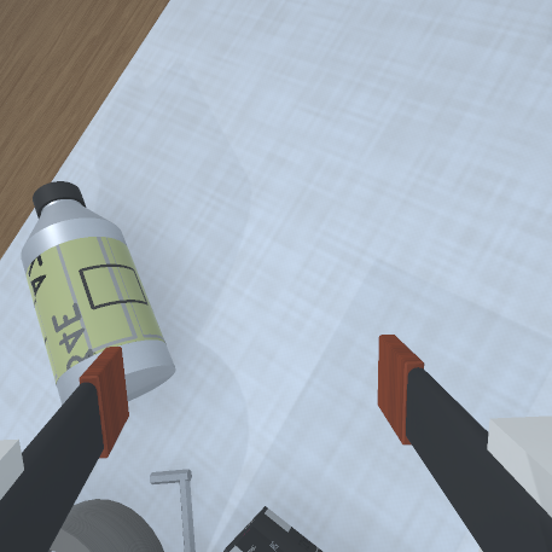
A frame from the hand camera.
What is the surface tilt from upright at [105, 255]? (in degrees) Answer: 31
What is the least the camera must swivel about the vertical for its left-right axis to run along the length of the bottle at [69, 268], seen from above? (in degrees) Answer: 63
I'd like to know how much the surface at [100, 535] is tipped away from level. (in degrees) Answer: 90
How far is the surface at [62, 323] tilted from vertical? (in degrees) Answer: 86
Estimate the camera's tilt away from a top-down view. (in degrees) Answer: 20
